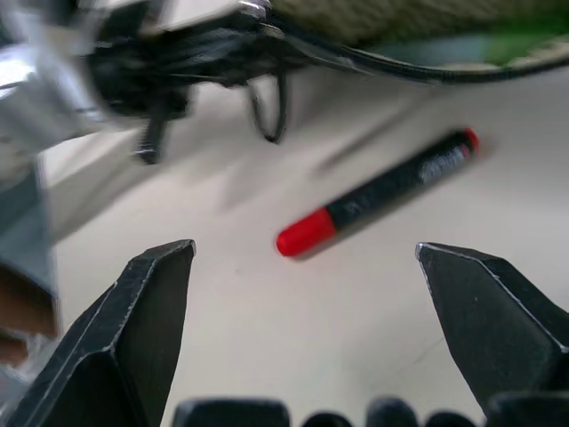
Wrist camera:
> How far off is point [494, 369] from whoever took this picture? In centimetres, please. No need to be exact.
7 cm
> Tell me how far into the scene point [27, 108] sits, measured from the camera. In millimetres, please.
194 mm
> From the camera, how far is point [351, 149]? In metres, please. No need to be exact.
0.22 m
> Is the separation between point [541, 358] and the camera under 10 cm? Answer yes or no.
Yes
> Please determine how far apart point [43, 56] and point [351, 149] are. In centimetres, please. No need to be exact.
17 cm
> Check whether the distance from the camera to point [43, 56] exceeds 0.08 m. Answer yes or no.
Yes
